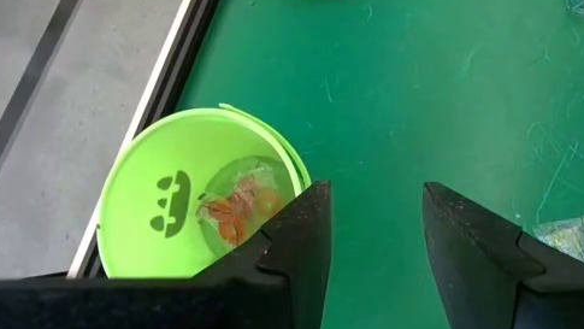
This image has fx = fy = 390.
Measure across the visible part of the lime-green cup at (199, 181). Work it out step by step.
Physical span ≈ 14.7 cm
Edge pixels: (99, 249), (276, 131)
Span in the image = √((276 - 99)² + (249 - 131)²) = 213 px
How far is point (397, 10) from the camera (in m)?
0.396
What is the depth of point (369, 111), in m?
0.380
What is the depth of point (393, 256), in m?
0.352
